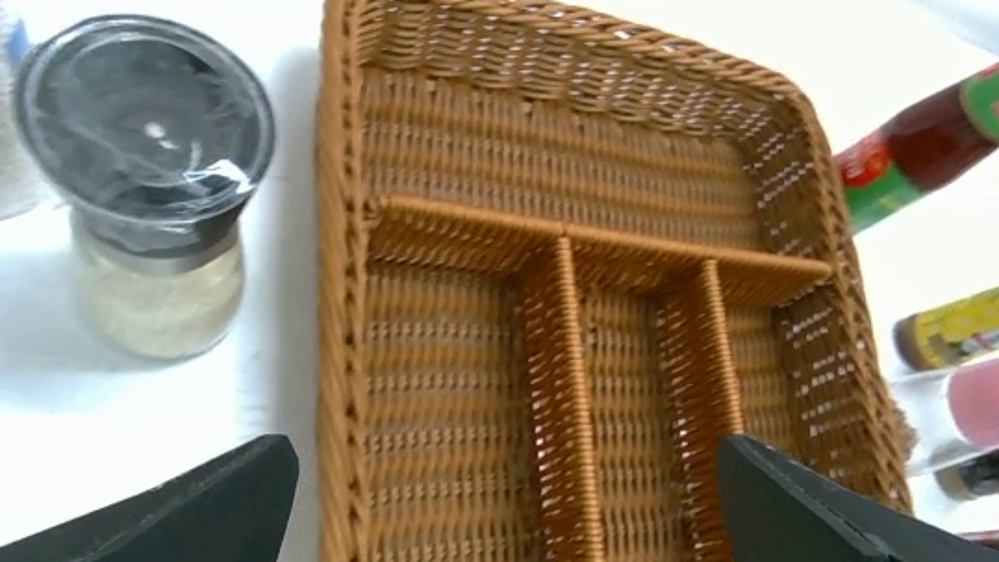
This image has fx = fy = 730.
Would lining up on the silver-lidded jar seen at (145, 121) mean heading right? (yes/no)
no
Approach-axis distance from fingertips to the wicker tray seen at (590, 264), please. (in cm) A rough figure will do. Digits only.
18
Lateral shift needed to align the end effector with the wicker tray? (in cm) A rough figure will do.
4 right
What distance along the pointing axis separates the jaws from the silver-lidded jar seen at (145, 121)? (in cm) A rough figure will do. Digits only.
9
